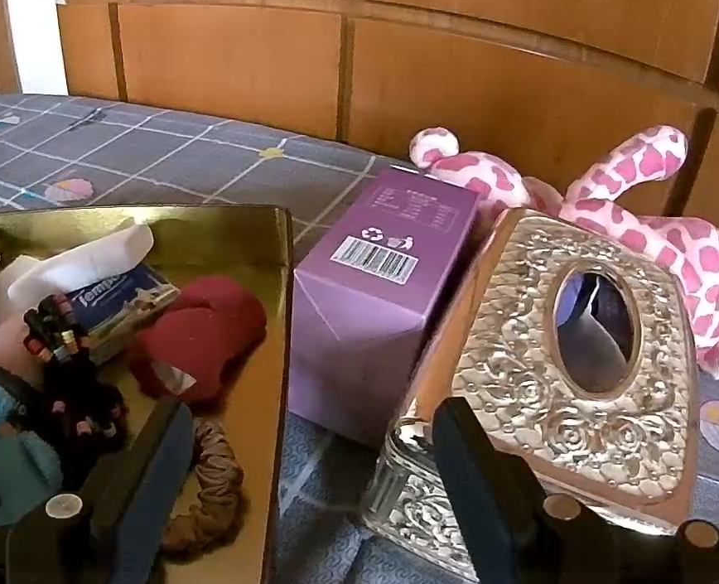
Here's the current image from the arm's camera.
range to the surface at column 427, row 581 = 20.6 cm
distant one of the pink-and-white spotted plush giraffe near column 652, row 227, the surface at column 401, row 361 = The pink-and-white spotted plush giraffe near column 652, row 227
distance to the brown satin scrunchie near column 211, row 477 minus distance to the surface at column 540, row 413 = 5.9 cm
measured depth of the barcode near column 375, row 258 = 22.4 cm
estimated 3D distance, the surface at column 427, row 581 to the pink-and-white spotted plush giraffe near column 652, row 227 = 23.0 cm
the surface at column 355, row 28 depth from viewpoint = 49.7 cm
